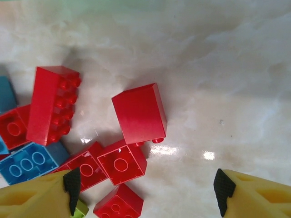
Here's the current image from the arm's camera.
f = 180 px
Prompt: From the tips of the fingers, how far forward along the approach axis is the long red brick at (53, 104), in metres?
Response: Around 0.059 metres forward.

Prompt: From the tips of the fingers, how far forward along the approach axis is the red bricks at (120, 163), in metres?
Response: Around 0.051 metres forward.

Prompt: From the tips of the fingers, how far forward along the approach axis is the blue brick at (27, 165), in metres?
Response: Around 0.063 metres forward.

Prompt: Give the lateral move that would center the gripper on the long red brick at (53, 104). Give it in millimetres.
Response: Probably 72 millimetres left.

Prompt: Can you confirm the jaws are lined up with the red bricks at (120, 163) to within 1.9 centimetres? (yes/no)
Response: No.

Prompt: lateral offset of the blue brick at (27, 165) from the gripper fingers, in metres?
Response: About 0.115 metres left, I think.

